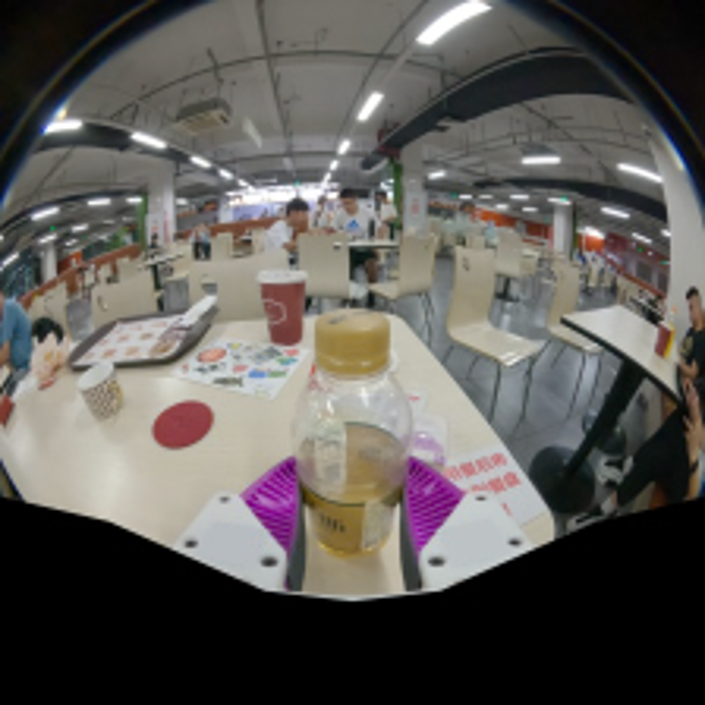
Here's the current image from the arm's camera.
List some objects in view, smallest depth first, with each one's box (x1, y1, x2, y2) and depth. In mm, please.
1. colorful printed paper sheet: [444, 444, 548, 526], 243 mm
2. red round coaster: [154, 403, 214, 450], 287 mm
3. colorful printed paper sheet: [173, 340, 308, 400], 418 mm
4. red paper cup: [258, 271, 305, 346], 438 mm
5. colorful printed paper sheet: [79, 315, 189, 365], 498 mm
6. beige chair: [189, 249, 290, 321], 820 mm
7. beige chair: [444, 249, 541, 419], 1307 mm
8. beige chair: [541, 264, 604, 415], 1360 mm
9. beige chair: [296, 233, 356, 299], 1722 mm
10. beige chair: [368, 236, 437, 340], 1792 mm
11. beige chair: [211, 233, 233, 261], 3468 mm

